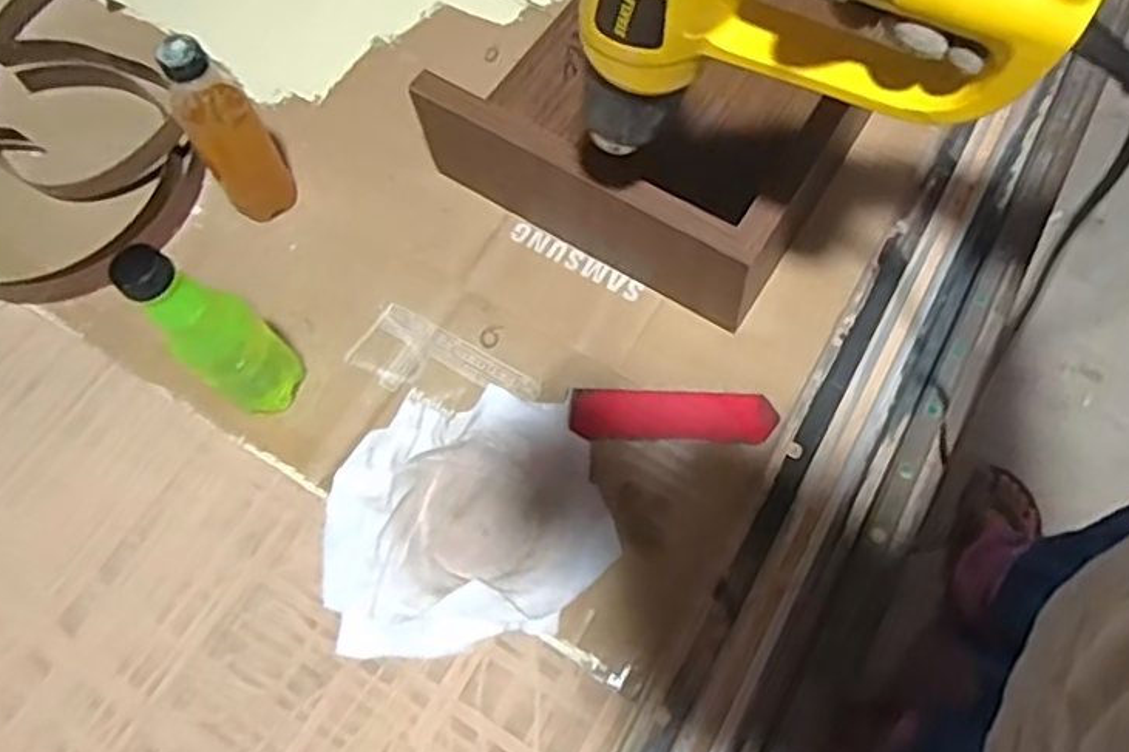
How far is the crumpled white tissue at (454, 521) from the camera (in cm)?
62.4
